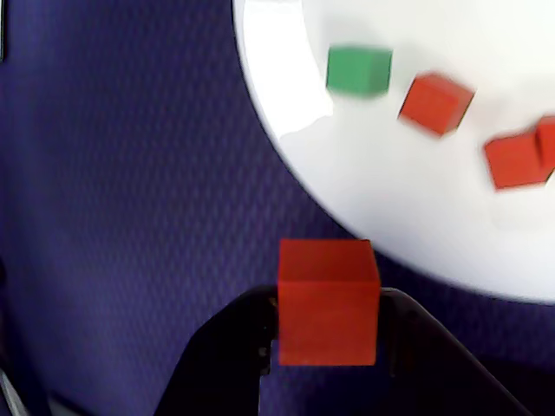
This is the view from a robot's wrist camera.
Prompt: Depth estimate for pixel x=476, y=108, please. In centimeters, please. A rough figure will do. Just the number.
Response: 18

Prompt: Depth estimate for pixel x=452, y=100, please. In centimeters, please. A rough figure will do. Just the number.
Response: 17

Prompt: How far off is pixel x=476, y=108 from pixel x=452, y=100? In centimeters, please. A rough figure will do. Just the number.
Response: 2

